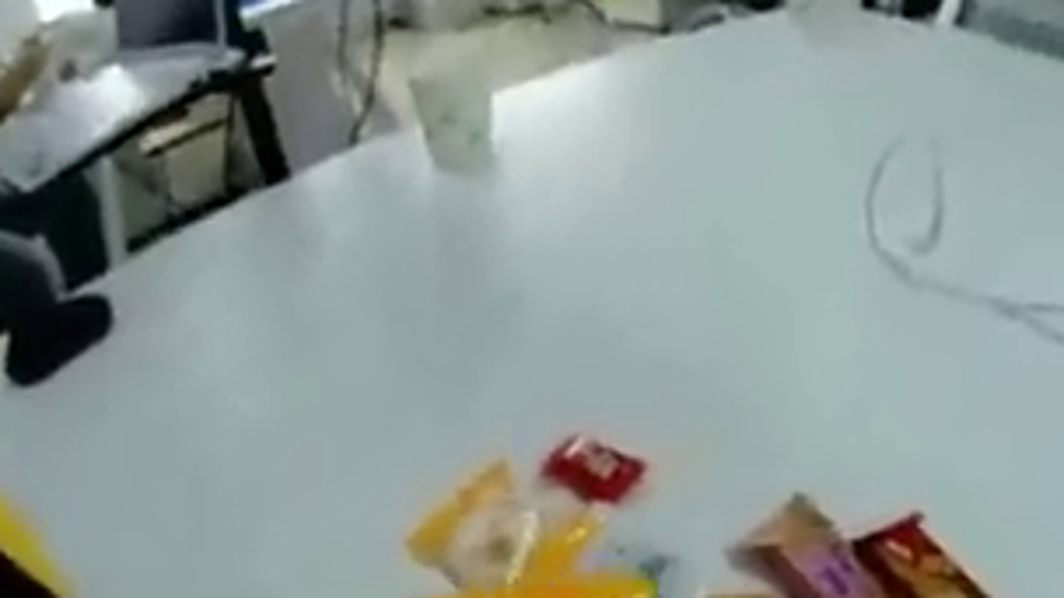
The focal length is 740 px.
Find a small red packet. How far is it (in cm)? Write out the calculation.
Pixel: (593, 470)
Endpoints: (553, 451), (632, 488)
Size in the image = √((632 - 553)² + (488 - 451)²) = 87 px
Actual size ≈ 3.8 cm
Distance = focal length · actual size / size in the image = 740 · 3.8 / 87 = 32.3 cm
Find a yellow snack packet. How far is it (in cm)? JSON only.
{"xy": [484, 533], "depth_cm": 27.6}
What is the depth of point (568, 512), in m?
0.284
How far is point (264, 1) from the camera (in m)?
1.881
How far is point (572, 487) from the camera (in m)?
0.313
